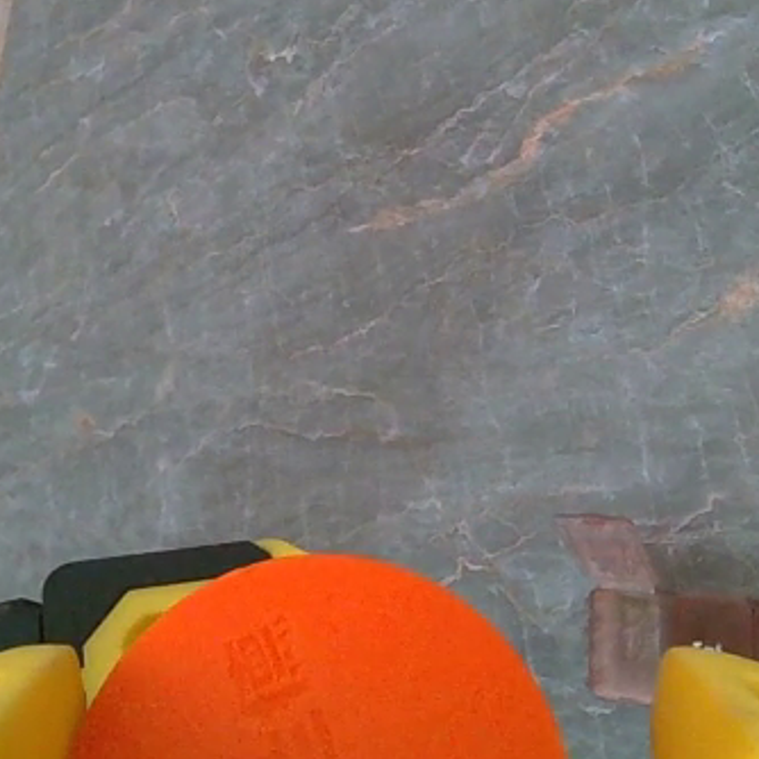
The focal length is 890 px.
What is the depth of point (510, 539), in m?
0.360
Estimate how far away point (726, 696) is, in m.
0.077
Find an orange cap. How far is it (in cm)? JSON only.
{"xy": [321, 737], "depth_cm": 7.6}
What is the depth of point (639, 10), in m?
0.362
